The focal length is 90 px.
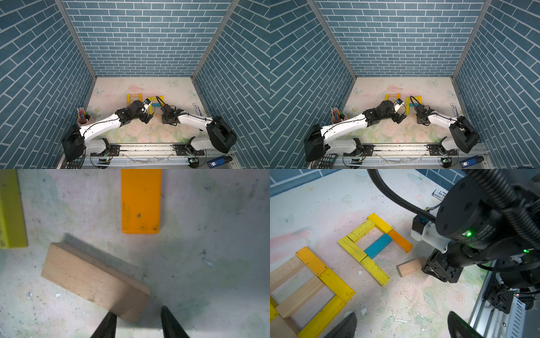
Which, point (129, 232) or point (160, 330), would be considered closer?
point (129, 232)

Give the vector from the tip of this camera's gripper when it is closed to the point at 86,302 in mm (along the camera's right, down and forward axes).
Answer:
(-53, -5, 5)

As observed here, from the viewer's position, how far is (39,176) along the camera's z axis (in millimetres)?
82

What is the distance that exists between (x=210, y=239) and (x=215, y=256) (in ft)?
0.05

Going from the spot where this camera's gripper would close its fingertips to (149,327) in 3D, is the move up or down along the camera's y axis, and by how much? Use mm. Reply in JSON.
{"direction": "down", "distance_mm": 19}

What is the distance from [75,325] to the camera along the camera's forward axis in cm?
10.5

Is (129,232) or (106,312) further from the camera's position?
(106,312)

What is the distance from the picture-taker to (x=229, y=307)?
9.3 centimetres

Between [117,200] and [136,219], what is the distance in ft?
0.09

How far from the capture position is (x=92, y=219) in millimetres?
86

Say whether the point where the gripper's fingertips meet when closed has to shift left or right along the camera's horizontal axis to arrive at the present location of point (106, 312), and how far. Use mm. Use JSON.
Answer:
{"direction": "left", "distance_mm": 32}

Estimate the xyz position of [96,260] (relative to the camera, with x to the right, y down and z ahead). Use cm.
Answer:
(-3.7, 0.3, 8.9)

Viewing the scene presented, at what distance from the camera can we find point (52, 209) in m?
0.09

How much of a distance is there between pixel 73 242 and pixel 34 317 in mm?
95

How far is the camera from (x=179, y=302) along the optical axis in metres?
0.10

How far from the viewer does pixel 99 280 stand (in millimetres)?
78

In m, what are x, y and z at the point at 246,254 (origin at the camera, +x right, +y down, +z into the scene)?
(0.099, -0.002, 0.085)

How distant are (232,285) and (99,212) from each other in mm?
139

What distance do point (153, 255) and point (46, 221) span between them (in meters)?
0.10

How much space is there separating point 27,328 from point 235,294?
0.23 m

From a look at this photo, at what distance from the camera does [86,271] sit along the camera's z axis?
77mm

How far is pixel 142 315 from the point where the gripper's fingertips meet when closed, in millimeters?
10

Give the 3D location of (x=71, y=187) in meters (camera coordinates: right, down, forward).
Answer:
(-0.057, -0.056, 0.083)

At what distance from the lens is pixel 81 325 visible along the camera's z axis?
0.10 meters
